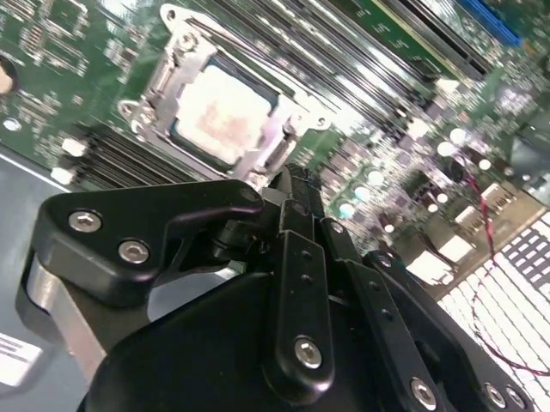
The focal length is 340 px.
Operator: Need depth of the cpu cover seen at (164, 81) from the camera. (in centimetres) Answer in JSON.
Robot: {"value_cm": 17.8}
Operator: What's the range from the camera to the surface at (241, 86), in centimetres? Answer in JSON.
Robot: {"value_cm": 17.6}
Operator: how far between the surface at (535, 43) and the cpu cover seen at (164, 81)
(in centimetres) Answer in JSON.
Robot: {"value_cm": 18.1}
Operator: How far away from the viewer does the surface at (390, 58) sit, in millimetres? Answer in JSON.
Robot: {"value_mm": 173}
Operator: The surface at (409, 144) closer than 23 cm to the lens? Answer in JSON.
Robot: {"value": true}
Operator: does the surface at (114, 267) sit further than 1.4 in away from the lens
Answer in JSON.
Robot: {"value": true}
